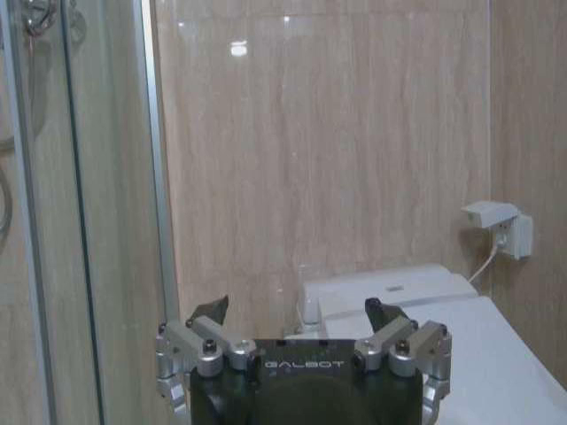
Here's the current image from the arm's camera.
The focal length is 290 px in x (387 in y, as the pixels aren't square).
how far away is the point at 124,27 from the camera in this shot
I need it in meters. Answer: 0.758 m
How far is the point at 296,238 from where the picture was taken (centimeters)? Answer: 91.0 cm
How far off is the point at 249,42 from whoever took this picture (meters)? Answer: 0.870 m
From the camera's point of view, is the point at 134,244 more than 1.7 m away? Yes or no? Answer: no
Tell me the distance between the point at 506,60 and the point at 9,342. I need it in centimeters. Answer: 161.6 cm
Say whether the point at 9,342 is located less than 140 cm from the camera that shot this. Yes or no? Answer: yes
